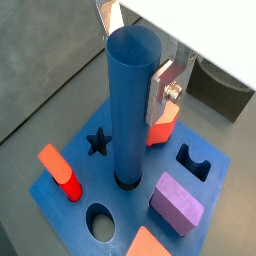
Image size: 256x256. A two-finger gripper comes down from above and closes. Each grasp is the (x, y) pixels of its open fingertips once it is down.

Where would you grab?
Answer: [[51, 191], [75, 162]]

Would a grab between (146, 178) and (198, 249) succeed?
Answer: Yes

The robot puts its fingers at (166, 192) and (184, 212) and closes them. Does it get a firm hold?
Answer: No

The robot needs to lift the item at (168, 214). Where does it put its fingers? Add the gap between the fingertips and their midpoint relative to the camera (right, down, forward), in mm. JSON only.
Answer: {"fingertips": [[140, 203], [205, 210]], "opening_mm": 84, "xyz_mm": [62, 76, 202]}

